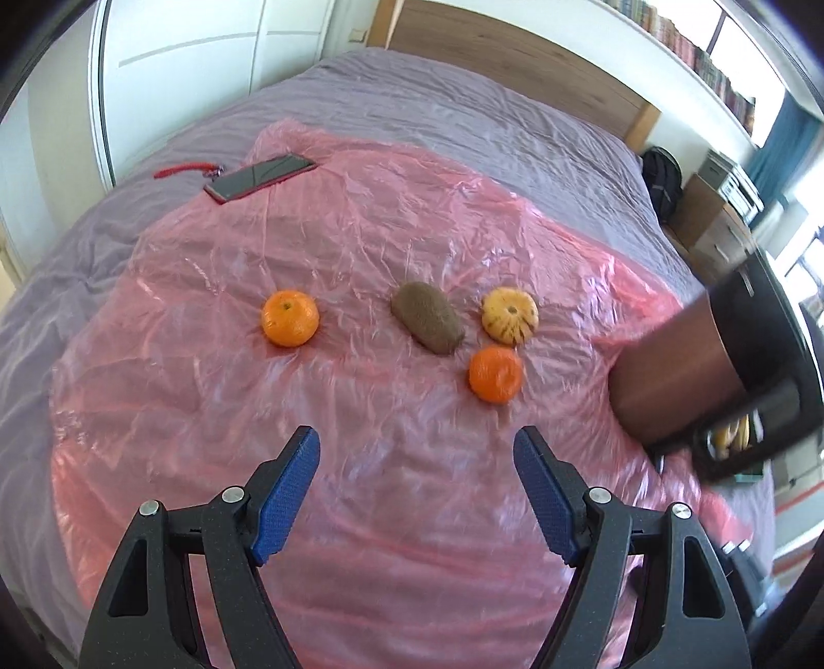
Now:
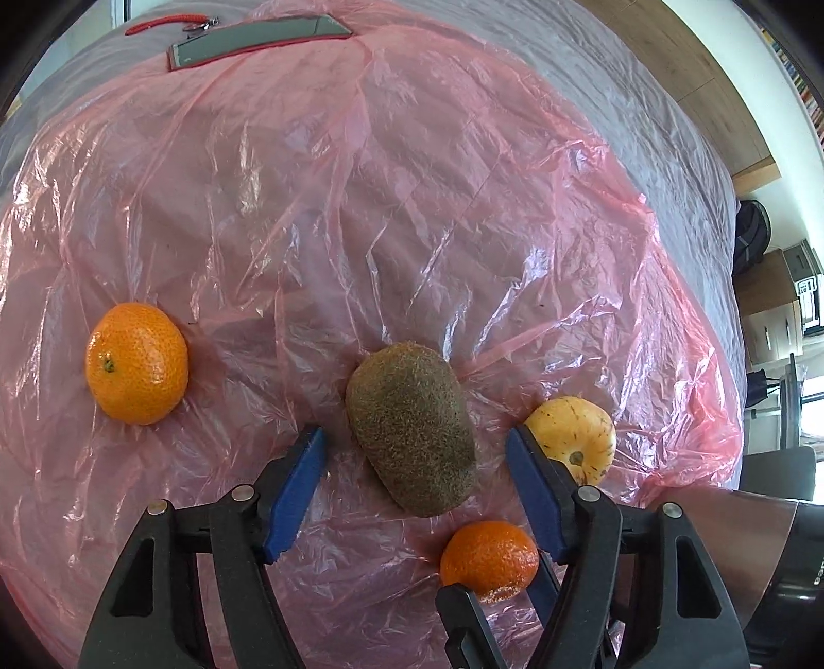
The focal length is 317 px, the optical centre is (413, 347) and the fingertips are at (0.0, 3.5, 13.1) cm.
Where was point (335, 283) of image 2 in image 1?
[372, 272]
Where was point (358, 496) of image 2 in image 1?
[413, 351]
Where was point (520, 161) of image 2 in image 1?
[432, 206]
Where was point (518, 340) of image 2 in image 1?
[460, 278]
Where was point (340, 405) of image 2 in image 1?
[391, 316]
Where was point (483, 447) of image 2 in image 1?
[465, 326]
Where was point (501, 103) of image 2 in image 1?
[413, 180]
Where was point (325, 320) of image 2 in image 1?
[373, 286]
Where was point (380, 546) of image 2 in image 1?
[432, 373]
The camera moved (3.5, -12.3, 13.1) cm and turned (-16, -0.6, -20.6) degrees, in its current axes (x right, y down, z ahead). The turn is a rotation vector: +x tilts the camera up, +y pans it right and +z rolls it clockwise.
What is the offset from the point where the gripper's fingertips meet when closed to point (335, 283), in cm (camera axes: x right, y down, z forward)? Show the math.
In image 1: (372, 272)
Lens distortion: small
Corrected for the turn = (372, 272) rotated by (16, 0.6, 20.6) degrees = (420, 160)
Parallax in y = 160 − 283 = -123 px
Pixels from centre = 160 − 347 = -187 px
Depth = (focal length × move down − pixels from centre × move ahead) / parallax = (317 × (-12.3) − (-187) × 13.1) / (-123) = (-3899.1 − (-2449.7)) / (-123) = -1449.4 / (-123) = 11.8 cm
Right of the camera ≈ -3.0 cm
Down from the camera ≈ -2.5 cm
Offset = (right, down, depth) − fingertips = (-3.0, -2.5, 11.8) − (0.0, 3.5, 13.1) = (-3.0, -6.0, -1.3) cm
Between the fingers? no
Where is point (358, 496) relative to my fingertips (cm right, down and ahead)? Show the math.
In image 1: (413, 351)
Lens distortion: small
Corrected for the turn = (413, 351) rotated by (16, 0.6, 20.6) degrees = (431, 263)
Parallax in y = 263 − 496 = -233 px
Pixels from centre = 263 − 347 = -84 px
Depth = (focal length × move down − pixels from centre × move ahead) / parallax = (317 × (-12.3) − (-84) × 13.1) / (-233) = (-3899.1 − (-1100.4)) / (-233) = -2798.7 / (-233) = 12.0 cm
Right of the camera ≈ -2.3 cm
Down from the camera ≈ 6.2 cm
Offset = (right, down, depth) − fingertips = (-2.3, 6.2, 12.0) − (0.0, 3.5, 13.1) = (-2.3, 2.7, -1.1) cm
Between the fingers? no
